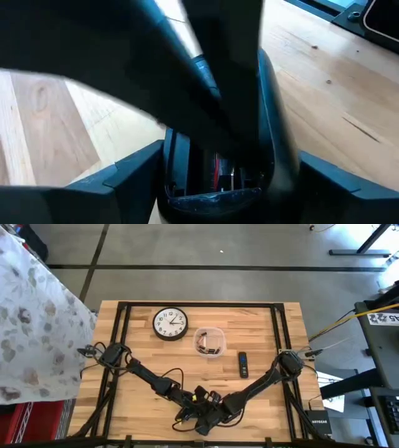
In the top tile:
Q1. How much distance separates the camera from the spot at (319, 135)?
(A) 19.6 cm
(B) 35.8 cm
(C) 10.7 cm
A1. C

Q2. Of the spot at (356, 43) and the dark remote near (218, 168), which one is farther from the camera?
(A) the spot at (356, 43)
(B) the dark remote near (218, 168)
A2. A

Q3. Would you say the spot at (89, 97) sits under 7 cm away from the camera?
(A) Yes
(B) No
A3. B

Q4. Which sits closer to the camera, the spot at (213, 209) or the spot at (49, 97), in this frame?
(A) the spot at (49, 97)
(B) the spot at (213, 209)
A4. B

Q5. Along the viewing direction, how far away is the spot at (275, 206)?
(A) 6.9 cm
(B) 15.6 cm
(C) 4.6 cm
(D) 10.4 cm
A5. A

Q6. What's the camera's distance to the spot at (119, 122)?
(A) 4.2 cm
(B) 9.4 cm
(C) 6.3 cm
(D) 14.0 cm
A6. D

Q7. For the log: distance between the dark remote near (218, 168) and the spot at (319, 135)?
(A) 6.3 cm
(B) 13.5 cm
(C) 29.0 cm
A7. A

